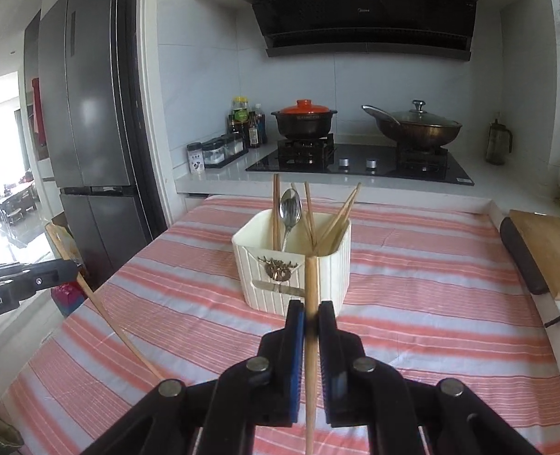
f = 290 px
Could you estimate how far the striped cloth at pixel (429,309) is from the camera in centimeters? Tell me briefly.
The camera is 39.6 cm from the striped cloth at pixel (429,309).
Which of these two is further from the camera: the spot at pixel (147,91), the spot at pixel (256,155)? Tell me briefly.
The spot at pixel (256,155), it's more distant.
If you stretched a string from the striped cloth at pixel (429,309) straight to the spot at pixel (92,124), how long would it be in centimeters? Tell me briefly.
Roughly 131.1 cm.
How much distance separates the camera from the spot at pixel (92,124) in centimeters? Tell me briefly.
The depth is 95.2 cm.
